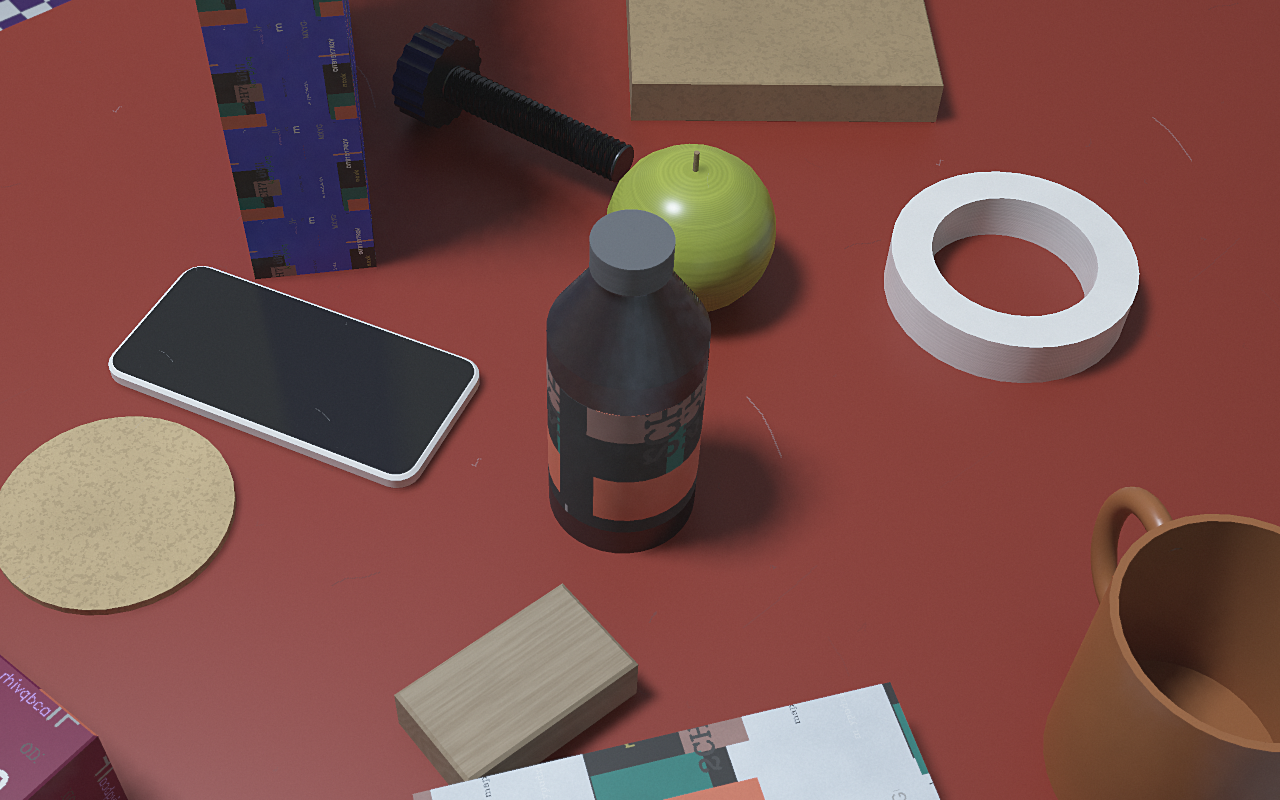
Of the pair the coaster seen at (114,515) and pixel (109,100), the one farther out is pixel (109,100).
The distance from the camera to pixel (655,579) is 0.651 m.
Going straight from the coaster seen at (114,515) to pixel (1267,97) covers 0.618 m.
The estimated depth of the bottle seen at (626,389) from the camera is 0.579 m.
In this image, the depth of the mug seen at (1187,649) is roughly 0.620 m.
